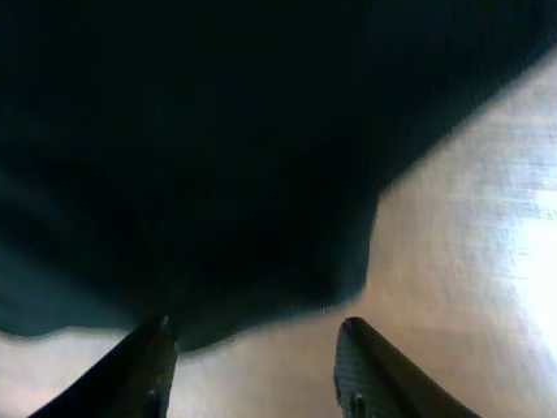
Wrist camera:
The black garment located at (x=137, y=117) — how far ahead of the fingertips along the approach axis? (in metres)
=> approx. 0.038 metres
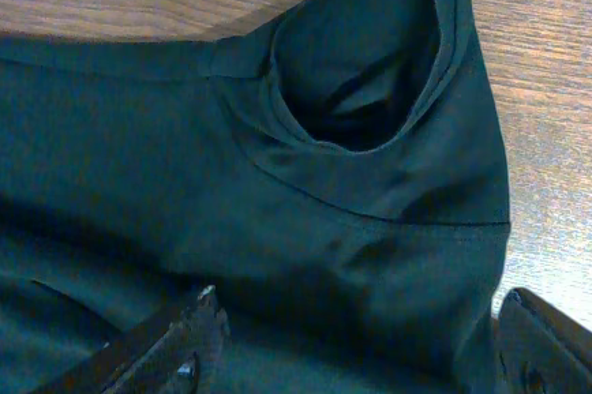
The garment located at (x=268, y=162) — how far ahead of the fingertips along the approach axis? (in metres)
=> approx. 0.153 metres
